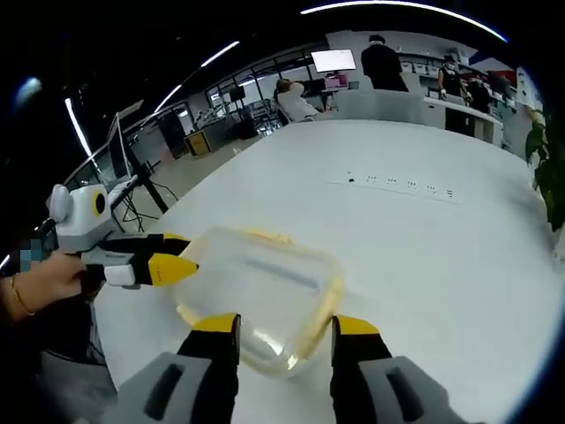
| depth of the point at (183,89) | 396.5 cm |
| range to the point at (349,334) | 8.0 cm |
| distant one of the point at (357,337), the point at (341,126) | the point at (341,126) |
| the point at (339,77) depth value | 197.7 cm |
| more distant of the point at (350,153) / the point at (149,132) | the point at (149,132) |
